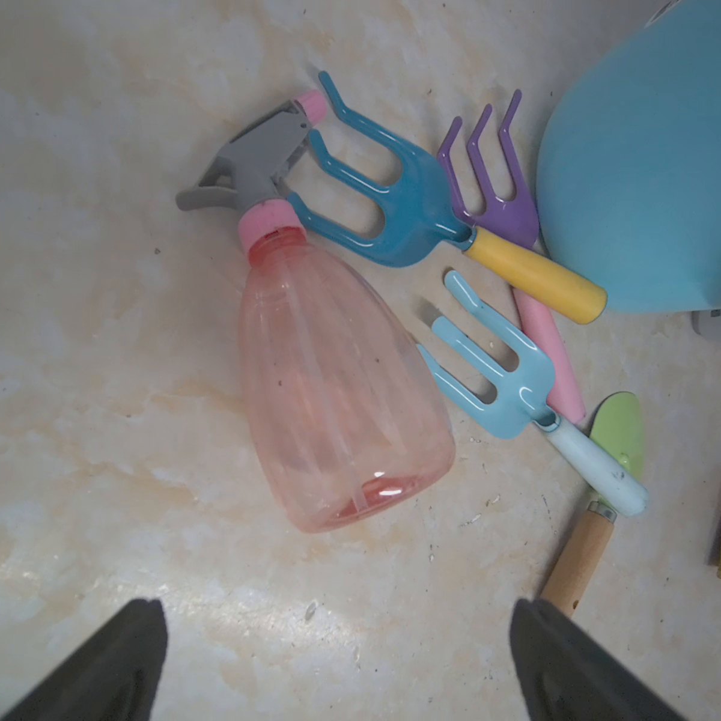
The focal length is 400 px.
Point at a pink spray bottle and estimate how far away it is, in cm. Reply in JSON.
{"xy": [350, 429], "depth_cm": 15.1}
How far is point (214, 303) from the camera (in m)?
0.205
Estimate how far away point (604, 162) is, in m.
0.232
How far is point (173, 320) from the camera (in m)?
0.198
